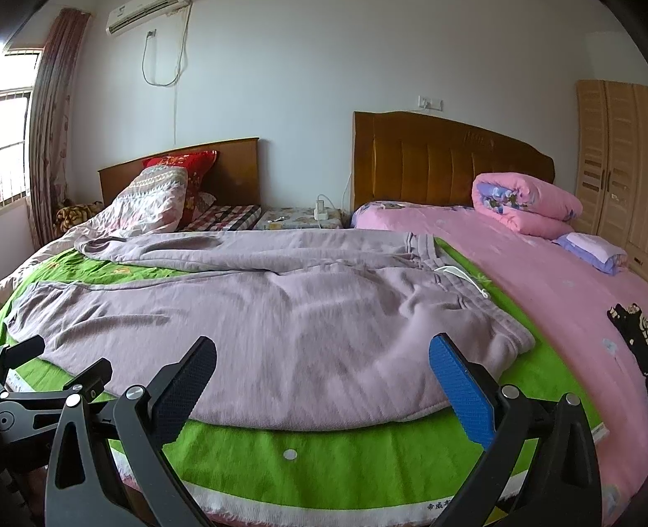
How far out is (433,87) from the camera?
1.368 m

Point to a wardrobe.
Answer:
(613,158)

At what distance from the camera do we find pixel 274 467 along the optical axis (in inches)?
5.46

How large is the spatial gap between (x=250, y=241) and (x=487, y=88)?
2.074 metres

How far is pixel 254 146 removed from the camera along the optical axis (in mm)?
1520

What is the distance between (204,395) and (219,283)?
215mm

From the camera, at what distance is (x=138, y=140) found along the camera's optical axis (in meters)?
1.455

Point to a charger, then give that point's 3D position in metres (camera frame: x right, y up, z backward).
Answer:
[322, 208], at (-0.009, 0.332, -1.531)

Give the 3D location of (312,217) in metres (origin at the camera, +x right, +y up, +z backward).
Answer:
(-0.068, 0.274, -1.520)

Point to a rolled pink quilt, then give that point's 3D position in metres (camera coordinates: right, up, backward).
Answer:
[526,204], at (1.047, 0.312, -1.003)

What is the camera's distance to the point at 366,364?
233mm

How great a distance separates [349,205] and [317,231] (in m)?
1.203

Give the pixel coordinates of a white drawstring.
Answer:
[463,274]

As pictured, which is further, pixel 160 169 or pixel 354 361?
pixel 160 169

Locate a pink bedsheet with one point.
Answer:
[551,291]

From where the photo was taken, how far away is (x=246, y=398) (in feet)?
0.634

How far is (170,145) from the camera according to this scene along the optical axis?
1502 millimetres

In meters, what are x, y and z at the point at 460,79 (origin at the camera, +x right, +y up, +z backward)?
(0.997, 1.356, -1.322)

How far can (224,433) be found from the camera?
16.2 cm

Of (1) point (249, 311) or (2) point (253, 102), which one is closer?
(1) point (249, 311)

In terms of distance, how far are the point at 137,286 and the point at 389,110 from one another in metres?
1.707

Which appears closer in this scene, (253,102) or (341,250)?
(341,250)
